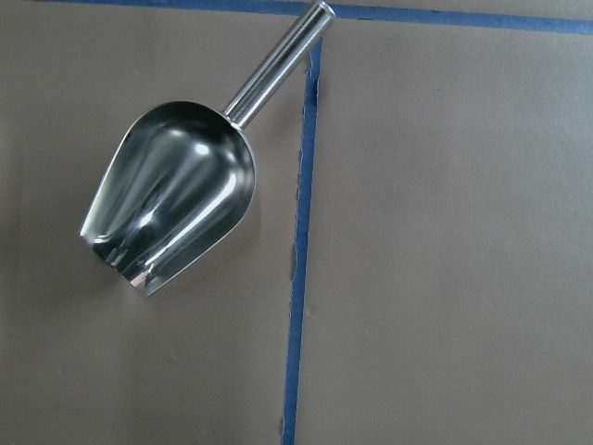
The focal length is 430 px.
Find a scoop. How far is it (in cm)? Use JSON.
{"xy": [172, 189], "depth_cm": 30.2}
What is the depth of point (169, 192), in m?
0.302
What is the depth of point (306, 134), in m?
0.328
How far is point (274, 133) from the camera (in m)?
0.329
